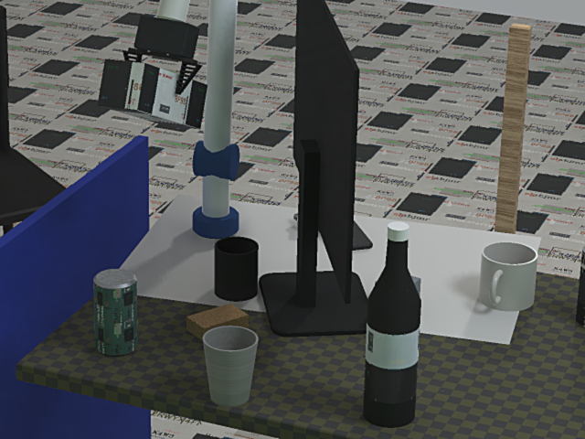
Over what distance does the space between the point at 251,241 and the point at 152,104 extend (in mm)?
376

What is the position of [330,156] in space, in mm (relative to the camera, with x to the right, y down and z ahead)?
(57, -95, 2780)

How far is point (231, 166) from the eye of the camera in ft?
10.479

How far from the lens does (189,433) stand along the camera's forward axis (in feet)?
14.645

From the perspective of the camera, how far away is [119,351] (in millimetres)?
2823

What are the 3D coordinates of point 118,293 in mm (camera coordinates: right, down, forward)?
(-263, 111, 2783)

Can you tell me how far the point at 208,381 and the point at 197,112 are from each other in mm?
443

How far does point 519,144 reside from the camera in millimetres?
5122

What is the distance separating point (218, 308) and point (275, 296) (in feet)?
0.390

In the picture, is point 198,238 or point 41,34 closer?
point 198,238

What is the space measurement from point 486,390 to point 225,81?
0.751 metres

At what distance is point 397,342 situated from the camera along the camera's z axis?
2596mm

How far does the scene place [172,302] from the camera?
3.007 metres

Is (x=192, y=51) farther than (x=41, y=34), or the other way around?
(x=41, y=34)

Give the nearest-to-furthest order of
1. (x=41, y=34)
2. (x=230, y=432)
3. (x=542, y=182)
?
(x=230, y=432) → (x=542, y=182) → (x=41, y=34)

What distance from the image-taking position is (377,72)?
6.929 m

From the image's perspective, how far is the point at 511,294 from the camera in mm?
2991

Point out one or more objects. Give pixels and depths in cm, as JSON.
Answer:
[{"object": "box", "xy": [151, 94], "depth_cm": 274.9}]
